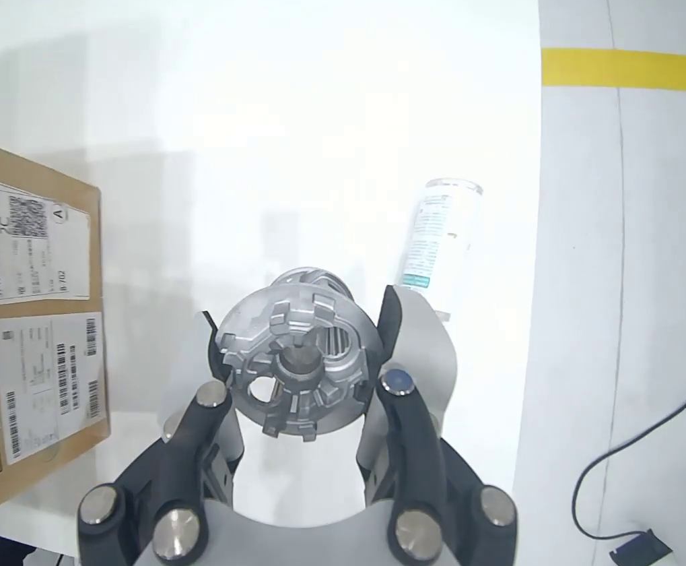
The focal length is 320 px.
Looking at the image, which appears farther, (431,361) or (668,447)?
(668,447)

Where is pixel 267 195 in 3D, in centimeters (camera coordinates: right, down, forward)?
(-6.2, -6.8, 26.5)

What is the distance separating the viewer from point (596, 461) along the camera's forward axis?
812 millimetres

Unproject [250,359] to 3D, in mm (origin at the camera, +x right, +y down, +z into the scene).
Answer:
(-30, 26, 101)

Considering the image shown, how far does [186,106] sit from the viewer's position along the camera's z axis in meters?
0.265

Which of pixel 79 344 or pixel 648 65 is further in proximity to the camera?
pixel 648 65

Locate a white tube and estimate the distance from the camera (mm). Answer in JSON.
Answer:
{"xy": [444, 239], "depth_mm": 221}

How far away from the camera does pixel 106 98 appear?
0.267m

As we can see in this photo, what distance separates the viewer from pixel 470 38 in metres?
0.257

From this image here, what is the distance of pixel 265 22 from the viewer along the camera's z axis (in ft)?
0.855

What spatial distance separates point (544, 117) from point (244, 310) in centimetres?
100.6

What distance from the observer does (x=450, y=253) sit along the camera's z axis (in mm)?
221

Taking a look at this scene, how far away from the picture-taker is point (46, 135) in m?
0.269

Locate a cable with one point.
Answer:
[662,422]

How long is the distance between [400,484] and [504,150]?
0.264 m

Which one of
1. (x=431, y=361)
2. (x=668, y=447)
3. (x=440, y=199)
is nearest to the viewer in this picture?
(x=431, y=361)

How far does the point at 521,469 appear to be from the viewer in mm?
821

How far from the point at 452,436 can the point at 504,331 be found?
0.306 feet

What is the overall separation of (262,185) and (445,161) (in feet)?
0.477
